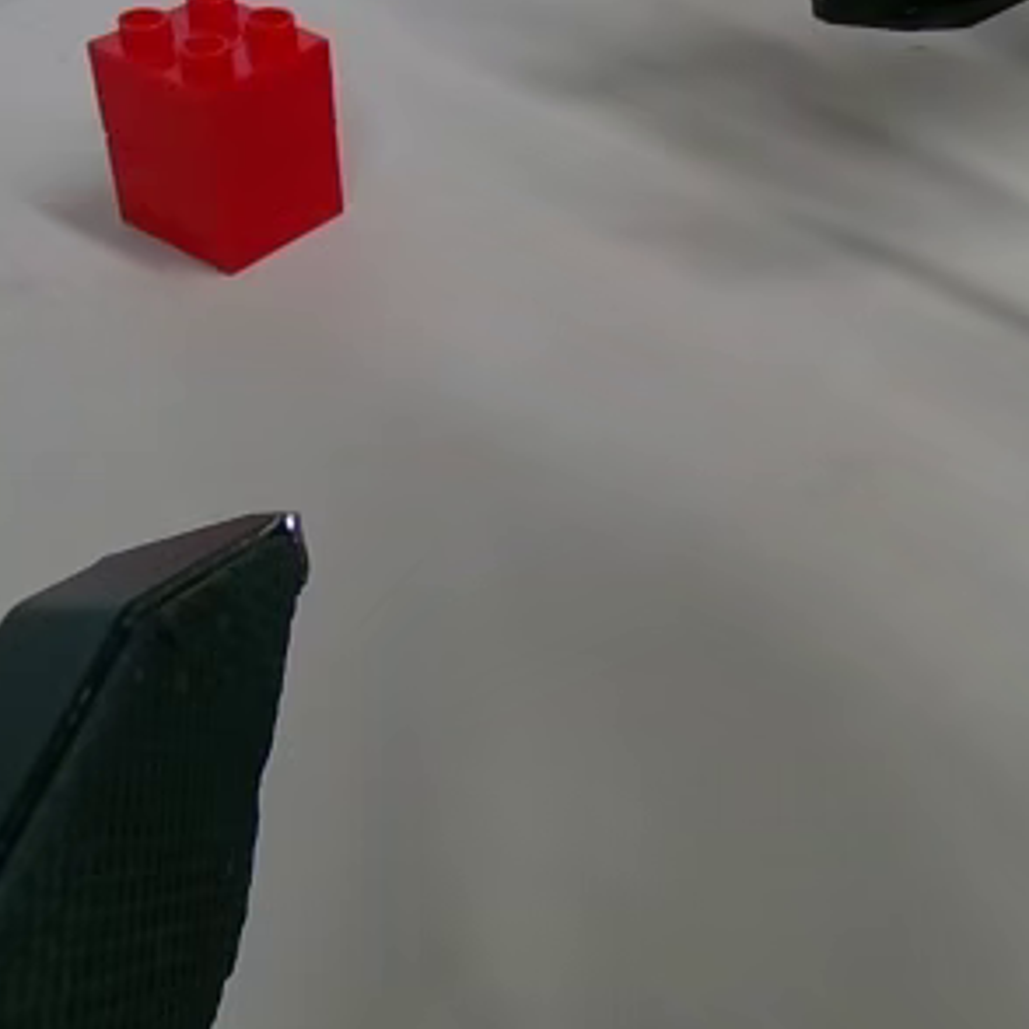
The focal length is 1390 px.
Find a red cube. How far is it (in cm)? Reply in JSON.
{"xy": [218, 113], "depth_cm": 23.8}
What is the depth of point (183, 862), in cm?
7.7
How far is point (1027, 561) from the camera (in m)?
0.22
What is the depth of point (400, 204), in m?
0.29
